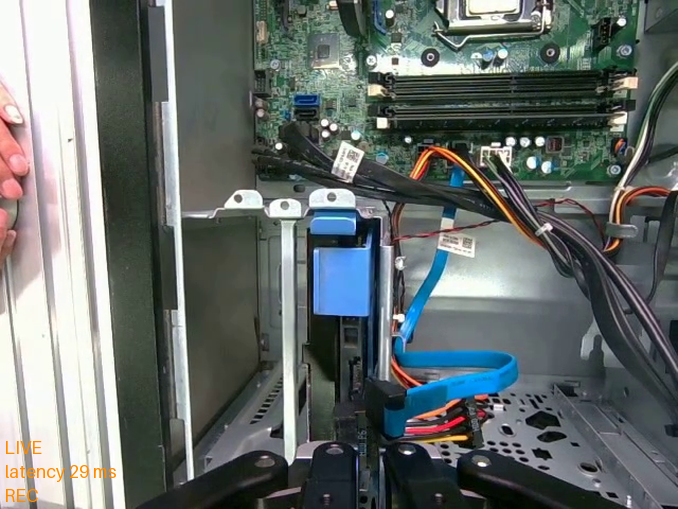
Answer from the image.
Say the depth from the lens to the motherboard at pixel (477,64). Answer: The camera is separated from the motherboard at pixel (477,64) by 272 millimeters.
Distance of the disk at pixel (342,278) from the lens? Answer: Relative to the camera, the disk at pixel (342,278) sits at a depth of 160 millimeters.
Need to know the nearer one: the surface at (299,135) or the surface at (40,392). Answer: Of the surface at (299,135) and the surface at (40,392), the shallower in depth is the surface at (299,135).
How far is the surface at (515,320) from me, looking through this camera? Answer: The camera is separated from the surface at (515,320) by 309 millimeters.
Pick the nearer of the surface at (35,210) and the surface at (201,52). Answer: Depth-wise, of the surface at (35,210) and the surface at (201,52), the nearer is the surface at (201,52).
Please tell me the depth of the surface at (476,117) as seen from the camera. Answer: The distance between the camera and the surface at (476,117) comes out to 265 millimeters.
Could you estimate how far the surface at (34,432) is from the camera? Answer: From where the picture was taken, the surface at (34,432) is about 386 millimeters away.
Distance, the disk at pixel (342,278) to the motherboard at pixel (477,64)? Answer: The actual distance between the disk at pixel (342,278) and the motherboard at pixel (477,64) is close to 197 millimeters.
